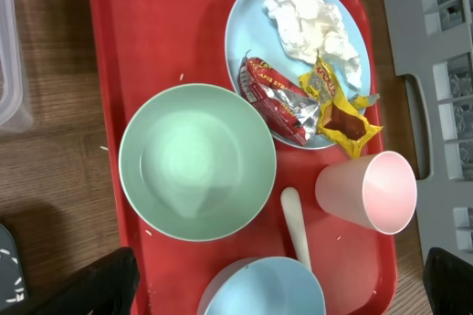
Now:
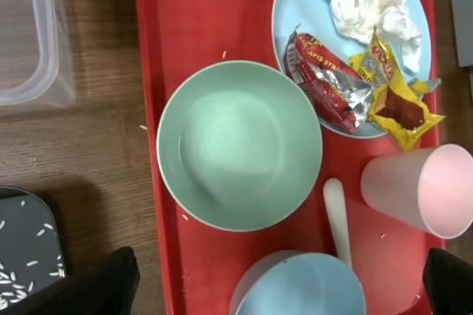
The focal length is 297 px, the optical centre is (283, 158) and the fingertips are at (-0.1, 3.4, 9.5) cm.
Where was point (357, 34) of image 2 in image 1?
[304, 55]
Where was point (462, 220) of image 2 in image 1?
[403, 217]
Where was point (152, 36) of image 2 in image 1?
[110, 62]
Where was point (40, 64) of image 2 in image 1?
[6, 94]
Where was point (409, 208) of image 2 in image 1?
[357, 210]
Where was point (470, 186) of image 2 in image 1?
[407, 187]
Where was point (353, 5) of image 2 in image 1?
[298, 31]
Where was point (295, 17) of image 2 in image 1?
[246, 42]
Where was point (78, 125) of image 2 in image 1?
[35, 149]
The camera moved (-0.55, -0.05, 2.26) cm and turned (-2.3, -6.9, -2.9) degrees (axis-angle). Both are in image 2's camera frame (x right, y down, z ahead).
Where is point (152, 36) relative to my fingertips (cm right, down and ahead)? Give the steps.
In image 1: (110, 62)
Lens distortion: small, but the shift is too small to rely on once the turn is undone
Depth by eye ≈ 21.9 cm
Right of the camera ≈ -9.8 cm
Down from the camera ≈ -9.1 cm
From the fingertips = (right, down, depth) − fingertips = (-9.8, -9.1, 21.9) − (-0.1, 3.4, 9.5) = (-9.7, -12.5, 12.4) cm
Is that point where the fingertips would close? no
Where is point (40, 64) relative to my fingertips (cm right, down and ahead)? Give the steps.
In image 1: (6, 94)
Lens distortion: small
Corrected for the turn = (6, 94) rotated by (2.3, 6.9, 2.9) degrees = (68, 76)
Parallax in x = 68 − 40 = 28 px
Pixels from centre = 68 − 283 = -215 px
Depth = (focal length × move right − pixels from centre × move ahead) / parallax = (297 × (-0.55) − (-215) × 2.26) / 28 = (-163.35 − (-485.9)) / 28 = 322.55 / 28 = 11.5 cm
Right of the camera = (x − centre x) × depth / focal length = (40 − 283) × 11.5 / 297 = -9.4 cm
Down from the camera = (y − centre y) × depth / focal length = (64 − 158) × 11.5 / 297 = -3.6 cm
From the fingertips = (right, down, depth) − fingertips = (-9.4, -3.6, 11.5) − (-0.1, 3.4, 9.5) = (-9.3, -7.0, 2.0) cm
Is that point where the fingertips would close? no
